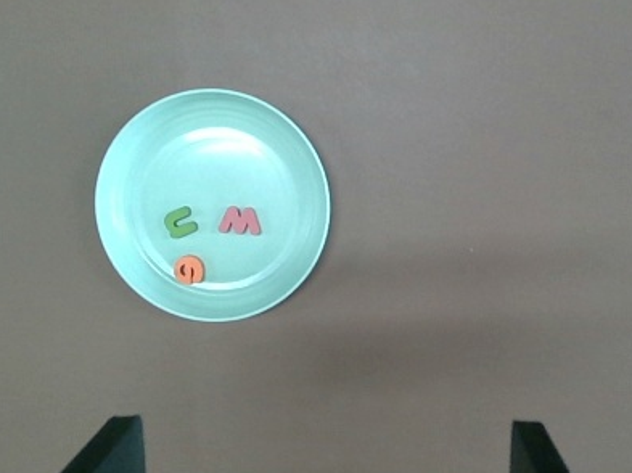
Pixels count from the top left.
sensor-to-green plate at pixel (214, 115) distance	21.3 inches
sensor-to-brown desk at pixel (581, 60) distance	20.1 inches
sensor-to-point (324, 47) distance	20.9 inches
